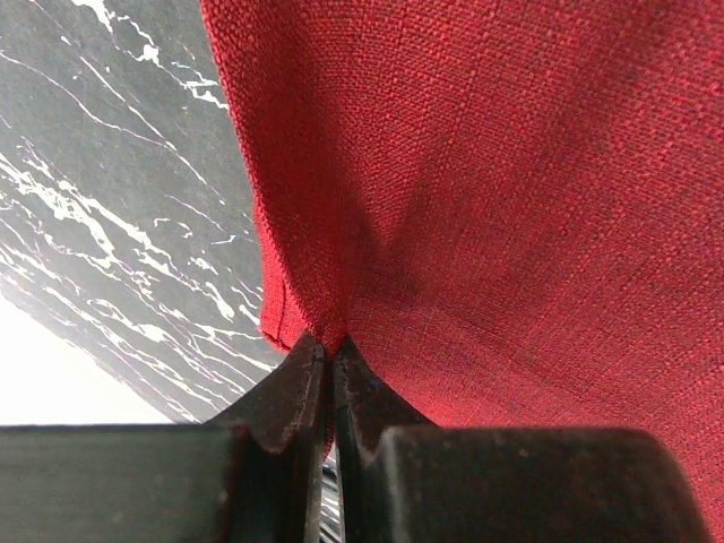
Is the surface at (420, 32) further away from the camera than the surface at (209, 267)?
a: No b: Yes
Answer:
a
What's the depth of the surface at (233, 167) in this frame?
a: 15 centimeters b: 29 centimeters c: 7 centimeters
Answer:
a
which is deeper the surface at (7, 146) or the surface at (198, 382)
a: the surface at (7, 146) b: the surface at (198, 382)
Answer:
b
Check which of the surface at (558, 489) and the surface at (301, 165) is farther from the camera.
a: the surface at (558, 489) b: the surface at (301, 165)
Answer:
b
